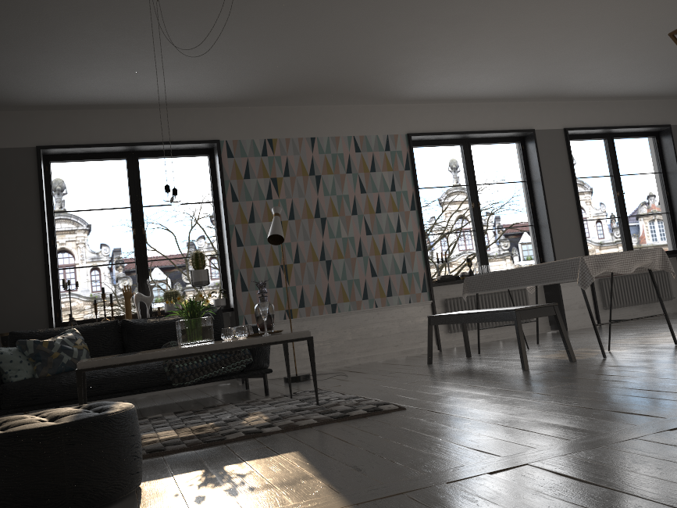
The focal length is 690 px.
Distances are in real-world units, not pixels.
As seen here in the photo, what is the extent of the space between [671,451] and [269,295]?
557 cm

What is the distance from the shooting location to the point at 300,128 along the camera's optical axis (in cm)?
789

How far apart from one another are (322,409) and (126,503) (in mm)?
1783

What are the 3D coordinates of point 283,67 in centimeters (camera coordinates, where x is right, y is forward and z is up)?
(-53, 663, 180)

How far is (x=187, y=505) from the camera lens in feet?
8.18

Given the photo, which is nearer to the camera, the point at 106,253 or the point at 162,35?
the point at 162,35

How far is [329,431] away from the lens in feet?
11.9

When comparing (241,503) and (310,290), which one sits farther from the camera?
(310,290)

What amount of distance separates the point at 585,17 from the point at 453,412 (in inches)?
170

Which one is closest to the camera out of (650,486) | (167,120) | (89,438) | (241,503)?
(650,486)

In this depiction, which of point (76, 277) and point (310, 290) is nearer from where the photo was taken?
point (310, 290)

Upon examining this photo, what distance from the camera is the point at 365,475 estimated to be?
2567 millimetres

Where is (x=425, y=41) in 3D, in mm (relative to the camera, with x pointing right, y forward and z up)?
(822, 6396, 1994)

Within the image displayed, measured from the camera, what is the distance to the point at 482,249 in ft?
28.5

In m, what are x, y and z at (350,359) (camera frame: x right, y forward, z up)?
(0.14, 7.73, -1.17)

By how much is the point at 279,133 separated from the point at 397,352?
9.29 feet

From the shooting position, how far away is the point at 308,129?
7.93 metres

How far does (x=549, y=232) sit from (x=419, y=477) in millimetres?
6848

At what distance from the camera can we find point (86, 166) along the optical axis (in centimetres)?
3685

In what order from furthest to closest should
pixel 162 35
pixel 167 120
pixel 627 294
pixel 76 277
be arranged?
pixel 76 277, pixel 627 294, pixel 167 120, pixel 162 35

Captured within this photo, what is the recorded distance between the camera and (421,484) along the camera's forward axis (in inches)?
91.9

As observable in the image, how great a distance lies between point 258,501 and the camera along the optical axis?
2410mm

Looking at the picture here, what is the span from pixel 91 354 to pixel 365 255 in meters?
3.27
